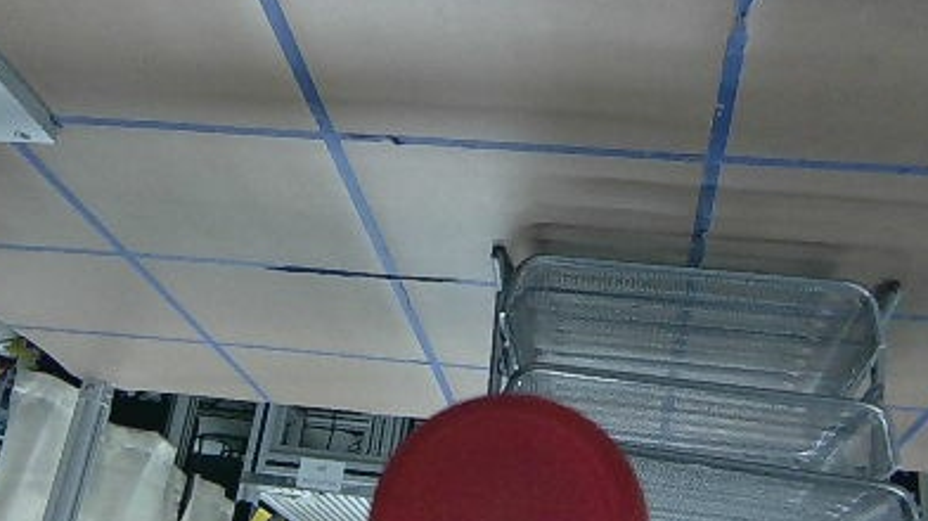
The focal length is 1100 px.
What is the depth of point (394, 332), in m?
1.052
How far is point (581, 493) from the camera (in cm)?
16.3
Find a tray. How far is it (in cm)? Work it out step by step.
Location: (758, 330)
Edge pixels: (503, 311), (878, 339)
Span in pixels = √((878 − 503)² + (339 − 311)²) = 376 px
Physical span ≈ 27.1 cm
Distance from the camera = focal length × physical span ÷ span in pixels = 1100 × 27.1 ÷ 376 = 79.3 cm
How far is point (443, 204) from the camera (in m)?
0.773
